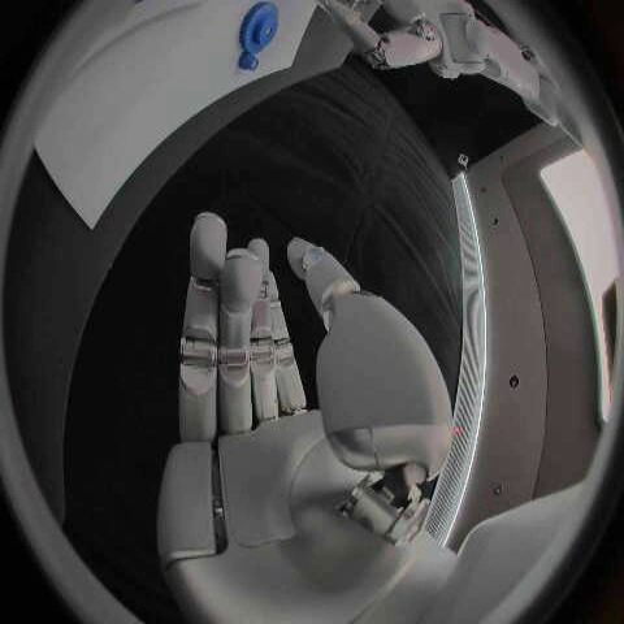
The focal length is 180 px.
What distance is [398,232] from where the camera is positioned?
938 millimetres

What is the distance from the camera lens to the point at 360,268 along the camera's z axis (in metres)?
0.754

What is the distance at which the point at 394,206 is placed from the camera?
96.4cm

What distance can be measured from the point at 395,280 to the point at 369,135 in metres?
0.921

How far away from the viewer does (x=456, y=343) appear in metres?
1.150

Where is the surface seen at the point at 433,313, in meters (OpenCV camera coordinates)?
(0.863, 0.017, 1.004)

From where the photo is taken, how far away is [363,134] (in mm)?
963

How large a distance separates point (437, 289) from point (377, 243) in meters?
0.666

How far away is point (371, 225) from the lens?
2.733 feet

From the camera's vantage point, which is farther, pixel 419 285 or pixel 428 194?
pixel 428 194

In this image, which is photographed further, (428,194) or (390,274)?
(428,194)

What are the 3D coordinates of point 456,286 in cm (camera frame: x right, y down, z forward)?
(142.0, -18.4, 128.4)

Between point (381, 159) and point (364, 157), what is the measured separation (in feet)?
0.679

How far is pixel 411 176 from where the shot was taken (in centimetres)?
117.3

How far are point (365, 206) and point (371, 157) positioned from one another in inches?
15.60

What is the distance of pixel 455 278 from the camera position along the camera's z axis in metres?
1.295

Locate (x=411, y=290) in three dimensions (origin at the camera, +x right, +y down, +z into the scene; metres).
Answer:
(0.615, -0.096, 0.914)

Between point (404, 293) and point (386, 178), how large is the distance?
0.647 meters

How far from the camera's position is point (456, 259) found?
1.387 metres

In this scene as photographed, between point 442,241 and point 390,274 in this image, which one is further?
point 442,241

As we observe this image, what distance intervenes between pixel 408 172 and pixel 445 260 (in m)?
0.690
